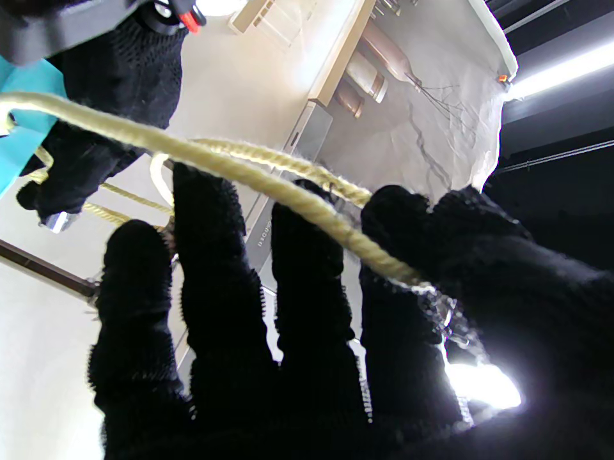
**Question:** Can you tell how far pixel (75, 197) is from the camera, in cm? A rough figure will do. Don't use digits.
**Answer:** Eighteen centimetres

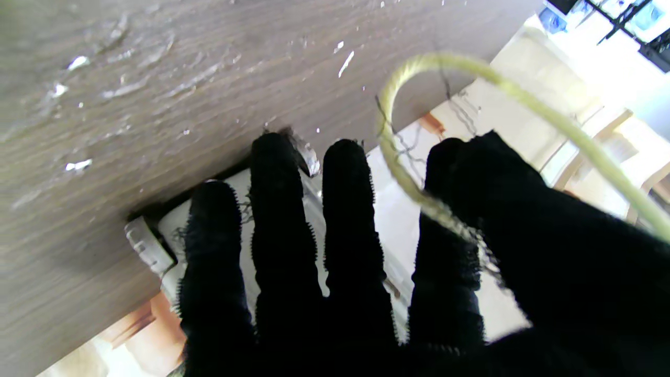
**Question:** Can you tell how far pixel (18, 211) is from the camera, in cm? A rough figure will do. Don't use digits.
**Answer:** Seventeen centimetres

